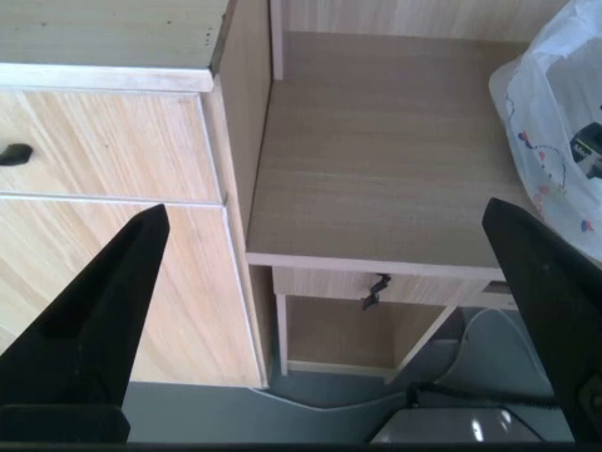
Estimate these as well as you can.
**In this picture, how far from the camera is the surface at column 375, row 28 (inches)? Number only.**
30.0

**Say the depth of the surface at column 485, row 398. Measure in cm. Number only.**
110.0

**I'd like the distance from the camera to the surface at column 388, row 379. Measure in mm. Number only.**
1091

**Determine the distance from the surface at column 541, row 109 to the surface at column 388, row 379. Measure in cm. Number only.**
78.5

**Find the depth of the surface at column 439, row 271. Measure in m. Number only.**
0.511

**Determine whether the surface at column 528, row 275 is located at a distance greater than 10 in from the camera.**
no

